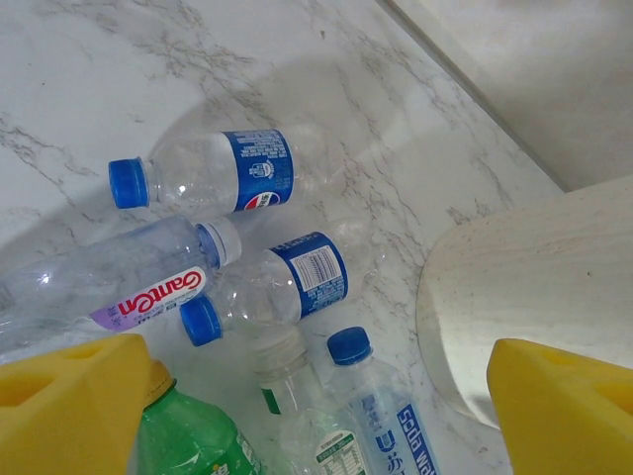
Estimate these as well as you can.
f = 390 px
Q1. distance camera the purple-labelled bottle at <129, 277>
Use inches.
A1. 8.4 in

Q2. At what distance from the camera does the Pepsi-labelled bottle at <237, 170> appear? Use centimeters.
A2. 25.0 cm

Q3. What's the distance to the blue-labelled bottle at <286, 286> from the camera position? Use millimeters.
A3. 259 mm

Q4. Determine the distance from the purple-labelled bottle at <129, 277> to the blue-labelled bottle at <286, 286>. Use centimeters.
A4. 9.6 cm

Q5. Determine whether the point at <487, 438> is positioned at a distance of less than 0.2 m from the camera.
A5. no

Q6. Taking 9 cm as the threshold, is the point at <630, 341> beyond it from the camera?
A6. yes

